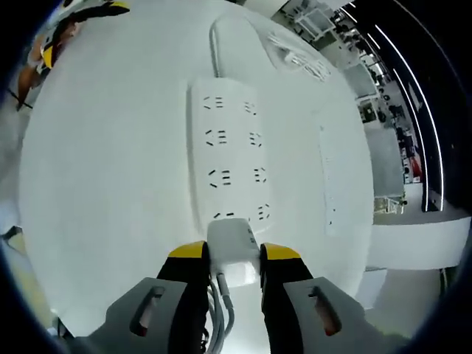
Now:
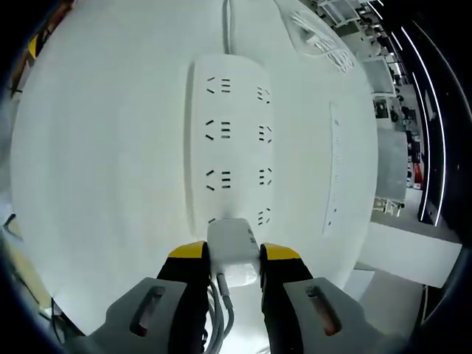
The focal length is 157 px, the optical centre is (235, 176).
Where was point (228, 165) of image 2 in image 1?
[226, 165]
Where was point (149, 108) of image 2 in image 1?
[156, 124]
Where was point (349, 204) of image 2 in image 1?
[347, 203]
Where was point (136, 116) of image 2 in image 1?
[146, 130]
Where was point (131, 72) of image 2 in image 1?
[139, 94]
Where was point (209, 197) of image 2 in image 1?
[212, 194]
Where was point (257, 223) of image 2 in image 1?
[257, 217]
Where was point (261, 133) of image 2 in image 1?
[252, 138]
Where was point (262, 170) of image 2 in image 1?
[256, 169]
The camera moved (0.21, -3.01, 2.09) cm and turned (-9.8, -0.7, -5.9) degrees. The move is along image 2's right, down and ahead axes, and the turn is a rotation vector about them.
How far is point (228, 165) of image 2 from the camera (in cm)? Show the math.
In image 1: (226, 165)
Lens distortion: small
Corrected for the turn = (226, 165) rotated by (9.8, 0.7, 5.9) degrees = (230, 137)
Shift in y = 137 − 165 = -28 px
Pixels from centre = 137 − 176 = -39 px
Depth = (focal length × move down − pixels from centre × move ahead) ÷ shift = (157 × (-3.01) − (-39) × 2.09) ÷ (-28) = (-472.57 − (-81.51)) ÷ (-28) = -391.06 ÷ (-28) = 14.0 cm
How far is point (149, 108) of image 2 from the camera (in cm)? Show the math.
In image 1: (156, 124)
Lens distortion: too large to triangulate
Estimated depth ≈ 12.6 cm
